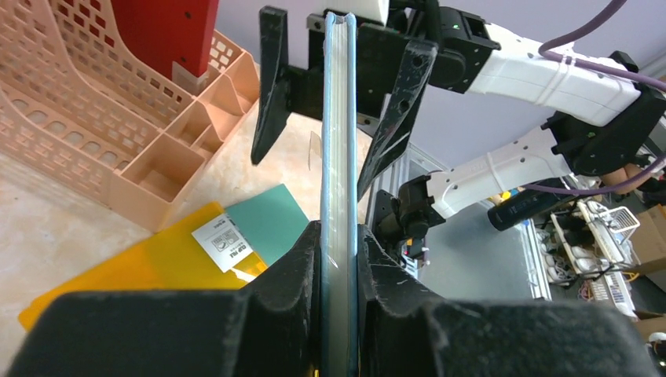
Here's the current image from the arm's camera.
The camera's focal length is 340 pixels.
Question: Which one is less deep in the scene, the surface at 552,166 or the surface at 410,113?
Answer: The surface at 410,113

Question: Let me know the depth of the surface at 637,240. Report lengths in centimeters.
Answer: 302.8 centimetres

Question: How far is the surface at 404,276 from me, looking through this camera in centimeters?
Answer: 8.7 centimetres

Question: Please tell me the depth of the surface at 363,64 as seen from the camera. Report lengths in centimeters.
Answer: 26.9 centimetres

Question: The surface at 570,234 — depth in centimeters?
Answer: 266.9 centimetres

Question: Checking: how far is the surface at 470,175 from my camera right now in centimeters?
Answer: 51.9 centimetres

